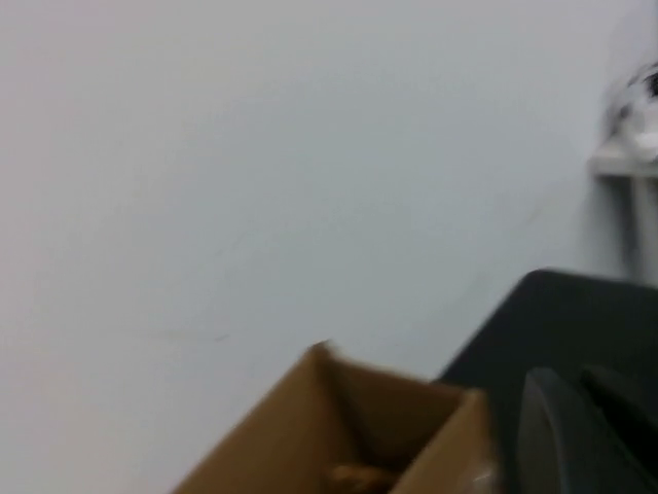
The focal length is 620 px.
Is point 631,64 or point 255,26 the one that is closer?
point 255,26

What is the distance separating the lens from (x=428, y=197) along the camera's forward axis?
32.47 inches

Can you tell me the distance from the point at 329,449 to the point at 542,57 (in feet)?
2.238

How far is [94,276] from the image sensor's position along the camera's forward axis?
0.517 meters

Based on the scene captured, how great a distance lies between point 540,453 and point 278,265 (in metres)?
0.565

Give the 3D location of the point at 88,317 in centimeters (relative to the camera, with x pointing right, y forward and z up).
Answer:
(-19.6, 51.9, -5.2)

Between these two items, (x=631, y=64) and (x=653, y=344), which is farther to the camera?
(x=631, y=64)

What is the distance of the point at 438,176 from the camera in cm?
83.5

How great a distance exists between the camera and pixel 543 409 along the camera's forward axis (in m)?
0.097

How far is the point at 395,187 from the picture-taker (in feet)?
2.538

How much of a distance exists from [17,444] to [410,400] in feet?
1.185

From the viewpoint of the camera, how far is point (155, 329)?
56.6 centimetres

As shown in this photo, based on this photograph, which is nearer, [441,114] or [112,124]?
[112,124]

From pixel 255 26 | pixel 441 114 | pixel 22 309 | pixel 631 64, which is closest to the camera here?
pixel 22 309

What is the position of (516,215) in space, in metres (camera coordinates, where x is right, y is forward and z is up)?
(0.307, 0.998, 0.063)

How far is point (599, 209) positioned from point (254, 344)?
0.852 metres

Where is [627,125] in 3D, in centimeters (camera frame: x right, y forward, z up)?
(56.3, 116.6, 24.2)

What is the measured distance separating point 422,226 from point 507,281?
25.9 centimetres

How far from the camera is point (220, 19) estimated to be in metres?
0.563

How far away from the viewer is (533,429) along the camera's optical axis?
0.105m

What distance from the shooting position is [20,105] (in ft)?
1.502

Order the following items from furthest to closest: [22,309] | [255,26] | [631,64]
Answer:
[631,64]
[255,26]
[22,309]

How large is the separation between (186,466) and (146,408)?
0.279 feet
